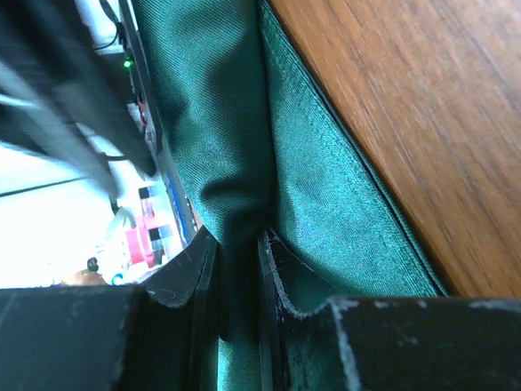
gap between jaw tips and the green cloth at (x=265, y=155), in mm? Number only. 42
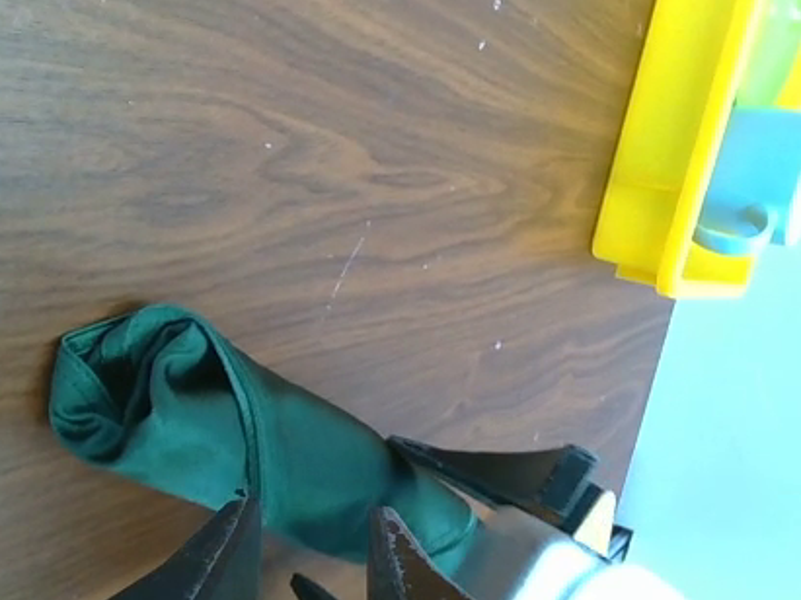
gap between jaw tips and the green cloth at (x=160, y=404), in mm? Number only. 76
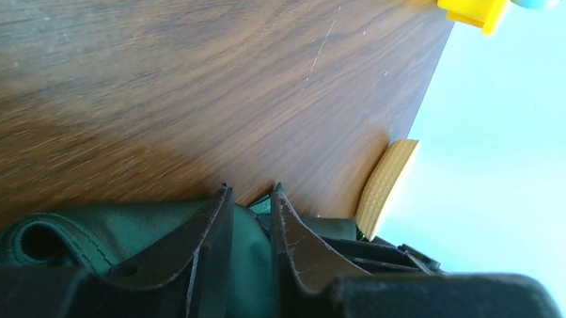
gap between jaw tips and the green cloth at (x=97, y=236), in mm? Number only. 67
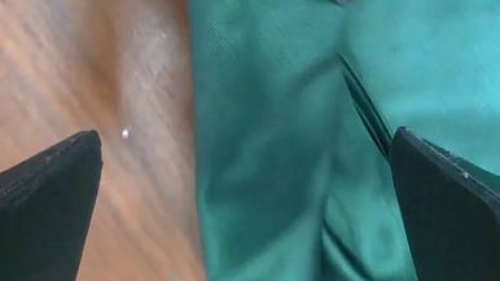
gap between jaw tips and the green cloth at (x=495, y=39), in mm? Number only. 90
